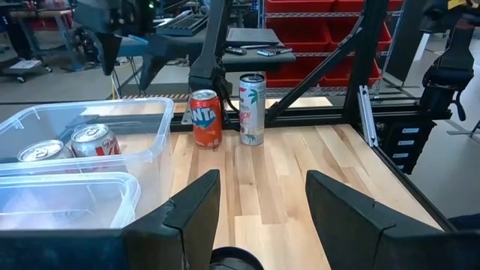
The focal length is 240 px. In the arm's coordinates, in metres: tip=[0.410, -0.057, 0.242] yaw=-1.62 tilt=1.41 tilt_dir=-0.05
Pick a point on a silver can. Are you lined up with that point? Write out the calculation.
Silver can: pixel (47, 150)
Where the gripper would land if lowered straight down: below the picture
Offset right in the picture ≈ -0.291 m
Offset up in the picture ≈ 0.206 m
Picture right, in the arm's axes = (cos(yaw), sin(yaw)) = (cos(-1.62), sin(-1.62)) = (-0.049, -0.999)
Picture up, in the arm's axes = (-sin(yaw), cos(yaw)) = (0.999, -0.049)
Move = offset right × picture right + offset up × picture up = -0.291 × (-0.049, -0.999) + 0.206 × (0.999, -0.049) = (0.220, 0.281) m
New position = tip + move = (0.410, -0.057) + (0.220, 0.281) = (0.630, 0.224) m
Length of the move = √(0.220² + 0.281²) = 0.357 m
Lined up (within 0.02 m)? 0.357 ≥ 0.02, so no
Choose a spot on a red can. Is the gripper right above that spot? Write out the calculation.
Red can: pixel (204, 98)
Where the gripper would land if lowered straight down: below the picture
Offset right in the picture ≈ -0.089 m
Offset up in the picture ≈ 0.389 m
Picture right, in the arm's axes = (cos(yaw), sin(yaw)) = (cos(-1.62), sin(-1.62)) = (-0.049, -0.999)
Picture up, in the arm's axes = (-sin(yaw), cos(yaw)) = (0.999, -0.049)
Move = offset right × picture right + offset up × picture up = -0.089 × (-0.049, -0.999) + 0.389 × (0.999, -0.049) = (0.393, 0.070) m
New position = tip + move = (0.410, -0.057) + (0.393, 0.070) = (0.803, 0.013) m
Length of the move = √(0.393² + 0.070²) = 0.399 m
Lined up (within 0.02 m)? 0.399 ≥ 0.02, so no
